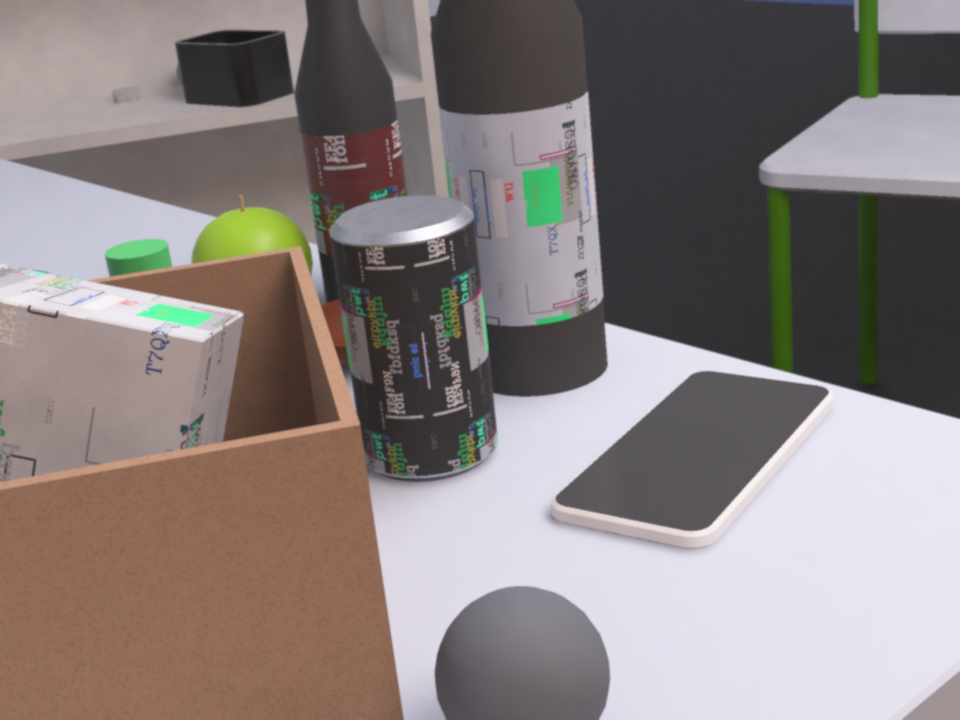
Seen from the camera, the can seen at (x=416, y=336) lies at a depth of 63.3 cm.
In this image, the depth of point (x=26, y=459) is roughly 47.1 cm.
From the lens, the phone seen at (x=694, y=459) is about 63.9 cm away.
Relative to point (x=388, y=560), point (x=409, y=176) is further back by 138.9 cm.
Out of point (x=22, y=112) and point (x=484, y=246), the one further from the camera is point (x=22, y=112).
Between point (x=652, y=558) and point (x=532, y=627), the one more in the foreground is point (x=532, y=627).
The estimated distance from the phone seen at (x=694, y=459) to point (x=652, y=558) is 7.5 cm.
